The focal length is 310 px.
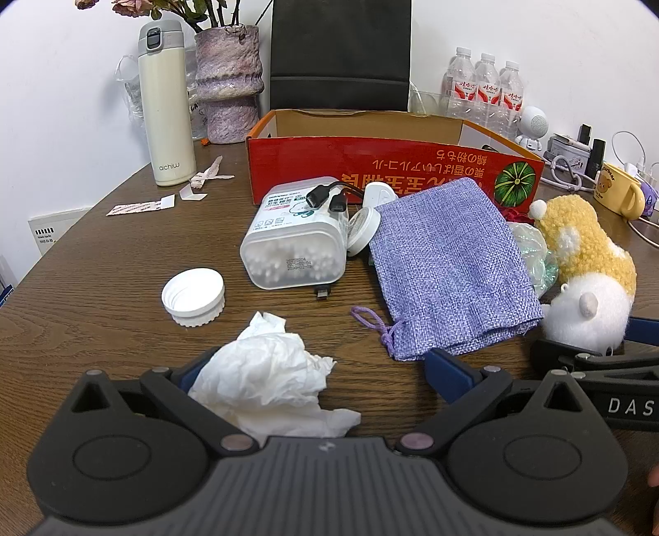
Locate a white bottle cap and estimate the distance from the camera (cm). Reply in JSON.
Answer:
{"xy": [194, 295], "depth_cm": 17.2}

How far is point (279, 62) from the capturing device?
1.475 feet

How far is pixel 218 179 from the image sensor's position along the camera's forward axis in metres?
0.373

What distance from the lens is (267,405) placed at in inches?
4.09

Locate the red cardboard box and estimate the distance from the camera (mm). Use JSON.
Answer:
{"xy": [371, 165], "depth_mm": 277}

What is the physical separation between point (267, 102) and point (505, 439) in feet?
2.134

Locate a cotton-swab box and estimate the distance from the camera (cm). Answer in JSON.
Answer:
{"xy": [297, 243], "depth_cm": 18.0}

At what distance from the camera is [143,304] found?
19.0 cm

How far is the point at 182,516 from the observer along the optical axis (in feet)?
0.115

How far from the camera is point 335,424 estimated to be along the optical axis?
11.1 centimetres

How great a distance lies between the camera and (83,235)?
27.3cm

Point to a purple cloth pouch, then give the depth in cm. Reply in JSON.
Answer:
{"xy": [449, 264], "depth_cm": 17.4}

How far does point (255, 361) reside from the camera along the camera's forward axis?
10.7 centimetres

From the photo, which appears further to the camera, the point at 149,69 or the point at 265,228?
the point at 149,69

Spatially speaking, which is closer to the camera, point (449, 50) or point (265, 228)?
point (265, 228)

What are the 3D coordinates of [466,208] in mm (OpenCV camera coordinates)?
(98, -48, 198)

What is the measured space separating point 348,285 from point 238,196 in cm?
19.0

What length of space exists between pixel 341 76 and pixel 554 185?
0.434 metres

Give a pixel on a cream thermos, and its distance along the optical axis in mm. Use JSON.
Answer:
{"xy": [165, 103], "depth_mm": 300}

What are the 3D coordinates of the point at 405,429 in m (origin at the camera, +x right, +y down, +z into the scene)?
(0.036, 0.071, 0.127)

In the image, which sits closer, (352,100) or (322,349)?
(322,349)

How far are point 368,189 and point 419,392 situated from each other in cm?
16.4

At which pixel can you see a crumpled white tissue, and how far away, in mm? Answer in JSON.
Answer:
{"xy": [268, 371], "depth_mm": 108}
